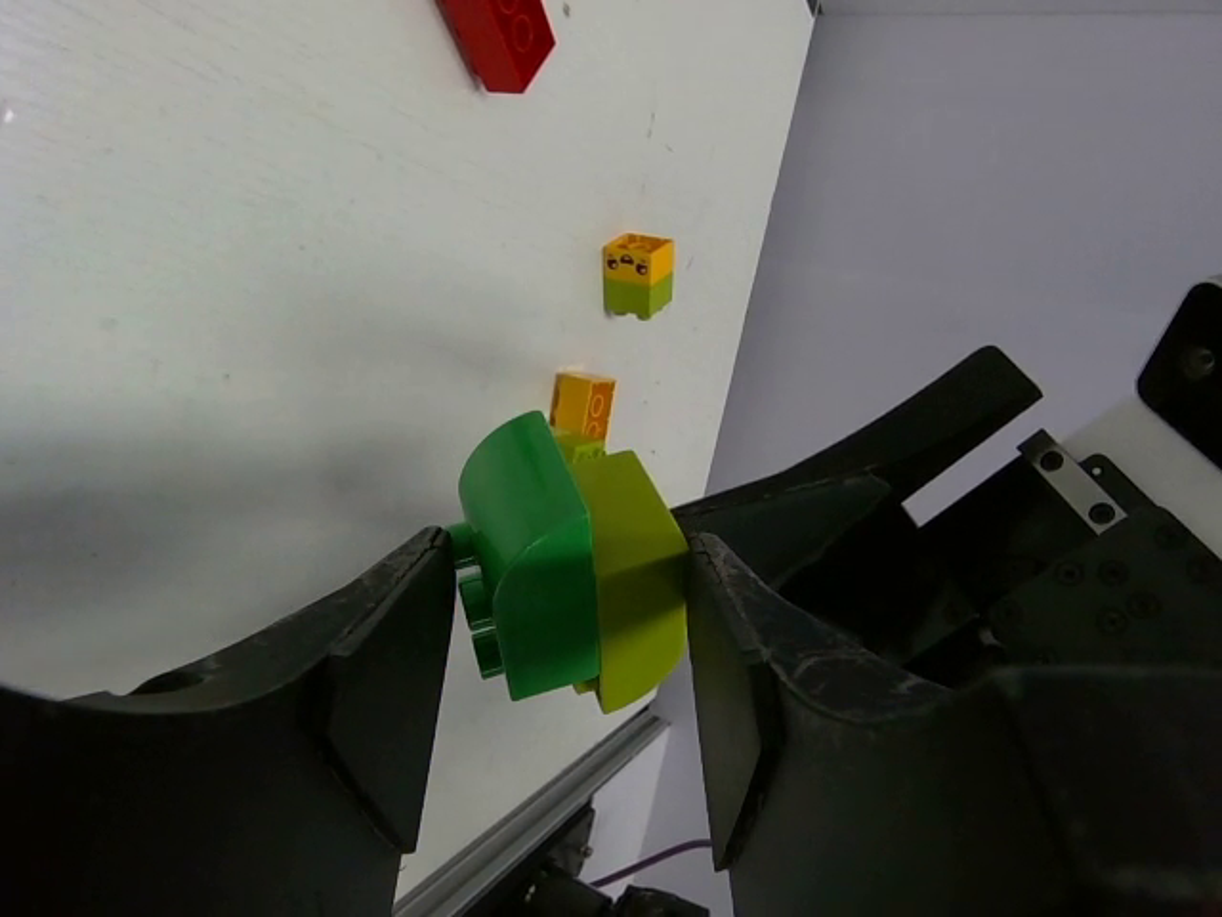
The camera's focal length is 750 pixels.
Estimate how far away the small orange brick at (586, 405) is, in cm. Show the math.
Physical size ≈ 3.5 cm
Edge pixels: (554, 399), (610, 410)
Size in pixels = √((610 - 554)² + (410 - 399)²) = 57 px
Depth = focal length × physical size / size in pixels = 750 × 3.5 / 57 = 46.1 cm
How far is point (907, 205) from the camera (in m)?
0.697
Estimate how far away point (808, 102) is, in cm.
73.1
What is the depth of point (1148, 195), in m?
0.617
